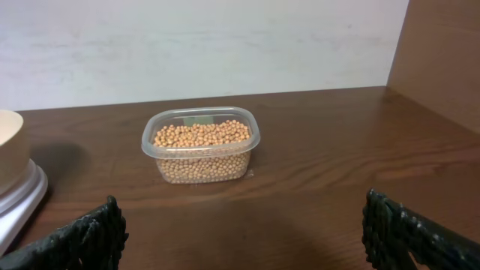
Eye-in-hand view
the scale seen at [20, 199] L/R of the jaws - left
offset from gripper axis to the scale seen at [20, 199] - left by 26.0 cm and down by 12.0 cm
